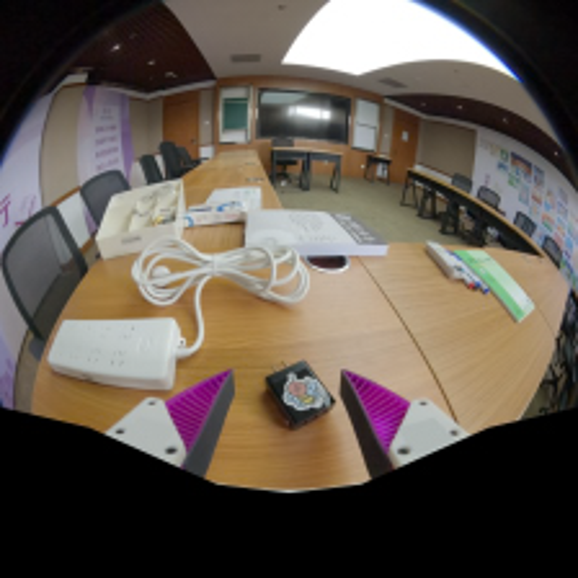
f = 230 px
(1) How far back from the lens is the white keyboard-like slab at (313,230)?
Solution: 45 cm.
(2) Distance of the wooden table at (362,310) from camera < 20 cm? Write 1 for yes and 0 for no.
Solution: 0
(3) Camera distance of the white power strip at (117,352)?
Solution: 19 cm.
(4) What's the distance from my viewpoint to the spot at (414,202)?
Solution: 402 cm.
(5) Which of these two is further from the camera: the small black charger at (303,393), the wall screen at (300,114)?
Solution: The wall screen.
(6) When you look at this picture and think about how far things are from the camera, which would you say is nearer, the spot at (419,117) or the spot at (202,292)?
Solution: The spot at (202,292).
(7) Tell me whether the spot at (305,385) is closer to the camera than the spot at (272,132). Write 1 for yes and 0 for no.
Solution: 1
(8) Is the spot at (421,439) more than 3.8 cm from where the picture was taken? Write 1 for yes and 0 for no.
Solution: 1
